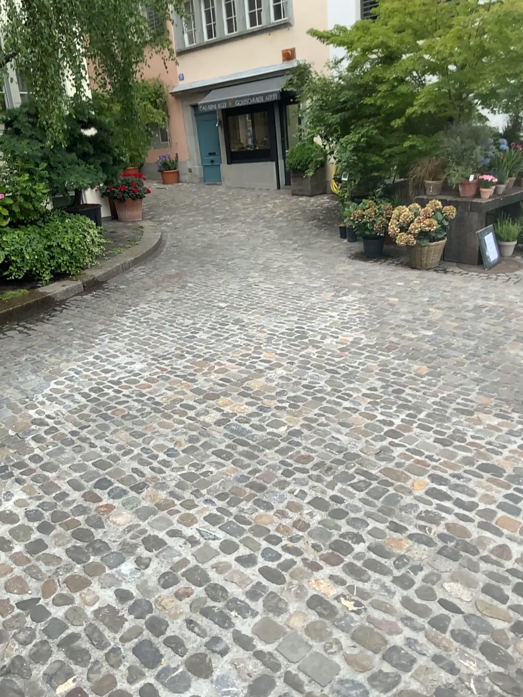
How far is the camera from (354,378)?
3.98 meters

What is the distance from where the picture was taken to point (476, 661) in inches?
71.1

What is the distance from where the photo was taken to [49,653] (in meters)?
1.90

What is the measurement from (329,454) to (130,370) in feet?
6.23

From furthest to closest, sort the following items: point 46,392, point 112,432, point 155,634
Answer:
point 46,392 → point 112,432 → point 155,634

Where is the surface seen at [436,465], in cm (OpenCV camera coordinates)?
(87, 62, 288)

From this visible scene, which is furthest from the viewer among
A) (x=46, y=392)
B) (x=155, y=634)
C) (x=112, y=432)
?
(x=46, y=392)

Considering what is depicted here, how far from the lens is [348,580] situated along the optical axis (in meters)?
2.16

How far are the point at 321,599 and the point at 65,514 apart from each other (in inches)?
48.8

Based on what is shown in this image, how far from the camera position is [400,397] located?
365 cm

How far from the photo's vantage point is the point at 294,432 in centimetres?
330

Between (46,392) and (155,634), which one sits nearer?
(155,634)

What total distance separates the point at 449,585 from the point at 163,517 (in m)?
1.22

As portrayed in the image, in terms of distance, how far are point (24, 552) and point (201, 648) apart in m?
0.93

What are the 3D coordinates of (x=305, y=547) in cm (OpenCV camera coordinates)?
(18, 84, 235)

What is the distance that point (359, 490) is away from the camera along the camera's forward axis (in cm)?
272

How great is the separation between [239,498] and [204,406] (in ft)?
3.51

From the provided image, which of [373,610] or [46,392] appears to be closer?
[373,610]

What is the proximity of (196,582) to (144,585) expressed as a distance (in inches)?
7.7

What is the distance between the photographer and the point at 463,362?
4.15 metres

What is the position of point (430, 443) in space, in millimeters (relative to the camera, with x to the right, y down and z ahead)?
(907, 549, 3088)

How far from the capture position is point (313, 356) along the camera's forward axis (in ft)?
14.5
